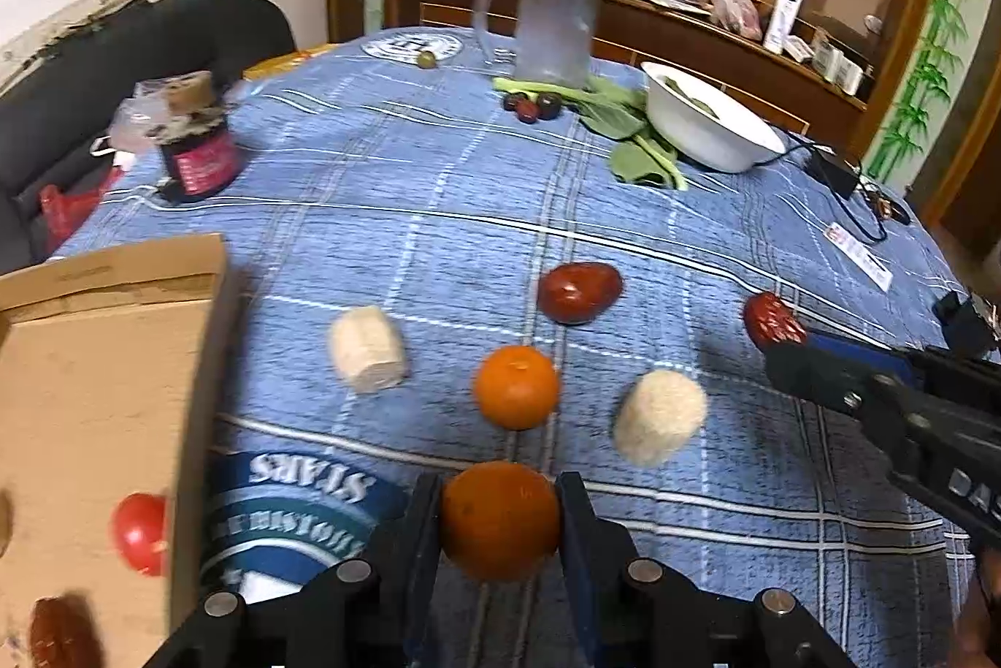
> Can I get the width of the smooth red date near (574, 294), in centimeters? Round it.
3 centimeters
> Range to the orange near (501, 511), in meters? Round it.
0.10 meters
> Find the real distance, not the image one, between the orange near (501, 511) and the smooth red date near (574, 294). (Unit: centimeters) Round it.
13 centimeters
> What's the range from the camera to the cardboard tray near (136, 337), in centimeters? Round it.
18 centimeters
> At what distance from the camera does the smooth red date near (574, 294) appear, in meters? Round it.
0.20 meters
